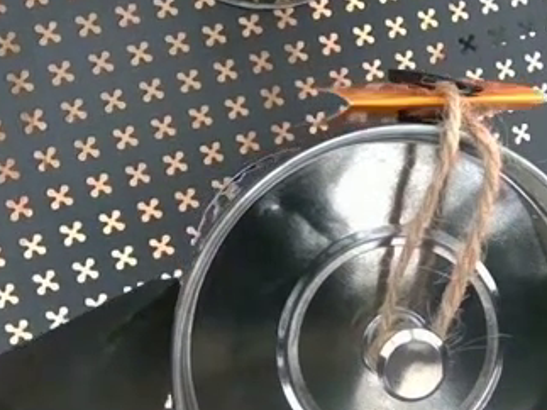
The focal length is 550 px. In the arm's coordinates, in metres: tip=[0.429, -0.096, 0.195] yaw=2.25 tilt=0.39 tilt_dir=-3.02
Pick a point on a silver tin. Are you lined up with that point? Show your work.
Silver tin: pixel (392, 351)
Where the gripper would land: (388, 295)
Offset right in the image: about -0.006 m
Offset up in the image: about -0.006 m
Image right, in the arm's axes = (cos(yaw), sin(yaw)) = (cos(2.25), sin(2.25)) = (-0.628, 0.778)
Image up, in the arm's axes = (-sin(yaw), cos(yaw)) = (-0.778, -0.628)
Move = offset right * image right + offset up * image up = -0.006 * (-0.628, 0.778) + (-0.006) * (-0.778, -0.628) = (0.008, -0.001) m
Goal = tip + move = (0.429, -0.096) + (0.008, -0.001) = (0.437, -0.097) m
Length of the move = sqrt(0.008^2 + (-0.001)^2) = 0.008 m
Lined up (within 0.02 m)? 0.008 < 0.02, so yes
